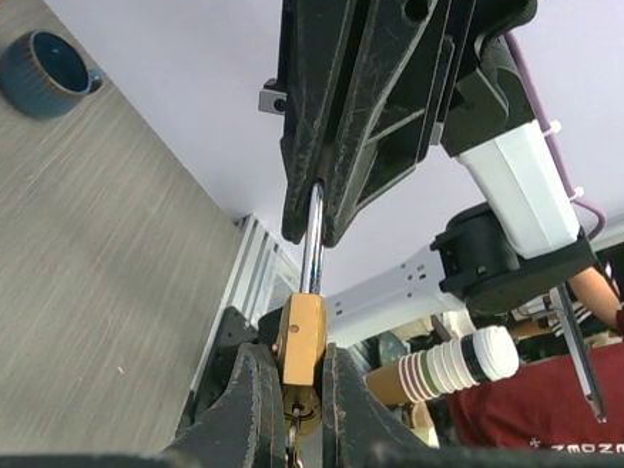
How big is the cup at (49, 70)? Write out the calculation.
Physical size ~ 9.5 cm
Edges: (13, 107), (72, 47)
Size in pixels = sqrt((72 - 13)**2 + (107 - 47)**2) = 84 px
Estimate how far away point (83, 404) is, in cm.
54.7
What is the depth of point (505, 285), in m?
0.51
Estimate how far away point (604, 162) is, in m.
0.82
